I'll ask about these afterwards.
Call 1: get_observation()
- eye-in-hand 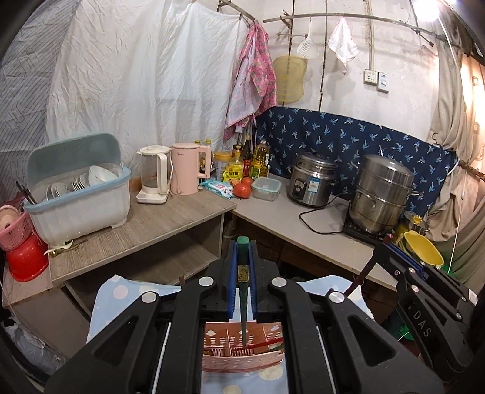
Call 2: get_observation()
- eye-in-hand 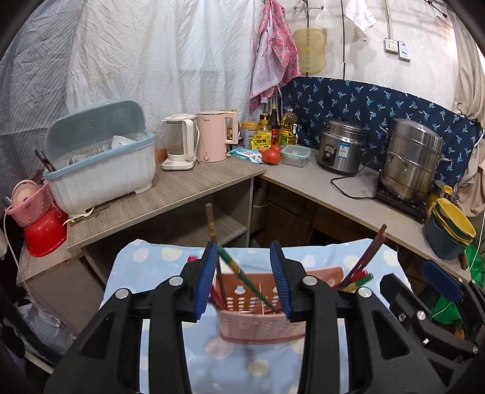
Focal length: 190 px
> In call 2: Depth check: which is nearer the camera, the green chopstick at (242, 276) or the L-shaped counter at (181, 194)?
the green chopstick
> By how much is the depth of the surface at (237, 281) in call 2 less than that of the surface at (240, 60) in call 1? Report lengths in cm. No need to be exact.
77 centimetres
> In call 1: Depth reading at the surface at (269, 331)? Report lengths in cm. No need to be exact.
28 centimetres
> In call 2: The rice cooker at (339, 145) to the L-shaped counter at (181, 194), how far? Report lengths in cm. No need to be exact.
73 centimetres
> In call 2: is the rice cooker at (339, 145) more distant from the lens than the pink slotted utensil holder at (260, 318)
yes
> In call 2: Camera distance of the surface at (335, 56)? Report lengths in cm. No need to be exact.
88 centimetres
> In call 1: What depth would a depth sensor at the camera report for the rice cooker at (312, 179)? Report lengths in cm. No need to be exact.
88 centimetres
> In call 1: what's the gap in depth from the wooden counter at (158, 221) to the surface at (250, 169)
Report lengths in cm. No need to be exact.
52 centimetres
